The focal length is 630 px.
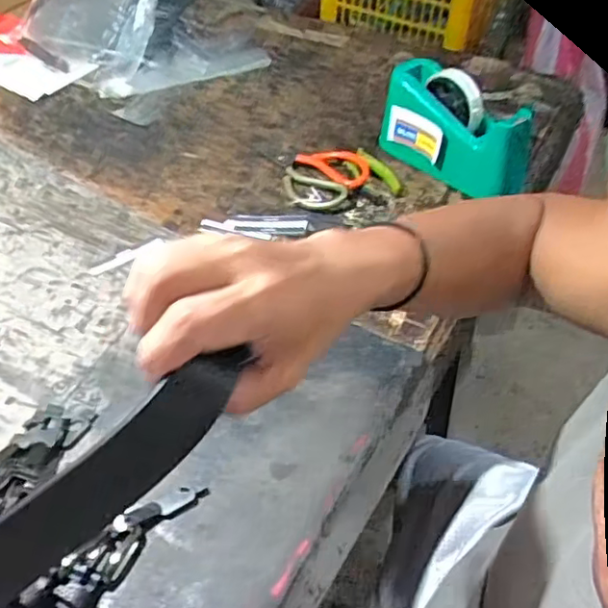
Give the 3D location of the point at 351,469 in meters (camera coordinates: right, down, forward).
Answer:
(0.041, 0.143, 0.538)

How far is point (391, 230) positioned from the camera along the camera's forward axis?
0.387 meters

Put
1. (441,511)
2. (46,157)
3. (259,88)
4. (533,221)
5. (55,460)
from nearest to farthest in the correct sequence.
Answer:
(533,221), (55,460), (441,511), (46,157), (259,88)

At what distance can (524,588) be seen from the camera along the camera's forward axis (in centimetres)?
35.8

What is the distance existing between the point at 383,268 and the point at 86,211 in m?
0.538

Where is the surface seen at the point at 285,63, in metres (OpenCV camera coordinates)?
(-0.029, -0.369, 0.959)

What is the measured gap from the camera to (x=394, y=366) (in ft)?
1.966

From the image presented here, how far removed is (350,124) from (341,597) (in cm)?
59.3

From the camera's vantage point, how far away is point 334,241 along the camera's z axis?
0.357 metres

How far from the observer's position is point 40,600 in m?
0.457

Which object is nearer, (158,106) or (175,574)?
(175,574)

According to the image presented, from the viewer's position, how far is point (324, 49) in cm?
94.7

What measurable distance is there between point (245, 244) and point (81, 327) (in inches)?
16.06

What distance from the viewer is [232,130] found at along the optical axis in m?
0.867

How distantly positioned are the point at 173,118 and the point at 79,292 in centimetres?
33.2

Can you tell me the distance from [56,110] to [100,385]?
51.9 centimetres

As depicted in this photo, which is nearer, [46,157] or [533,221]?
[533,221]

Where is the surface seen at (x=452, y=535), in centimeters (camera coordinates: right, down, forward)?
(14.4, 22.3, 60.4)

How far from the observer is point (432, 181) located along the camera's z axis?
75.8cm

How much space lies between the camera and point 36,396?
0.598 metres

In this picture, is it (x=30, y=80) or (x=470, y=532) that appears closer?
(x=470, y=532)

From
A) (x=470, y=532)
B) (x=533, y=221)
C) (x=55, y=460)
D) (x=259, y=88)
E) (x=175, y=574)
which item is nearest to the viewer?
(x=533, y=221)

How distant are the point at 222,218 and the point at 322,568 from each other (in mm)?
416
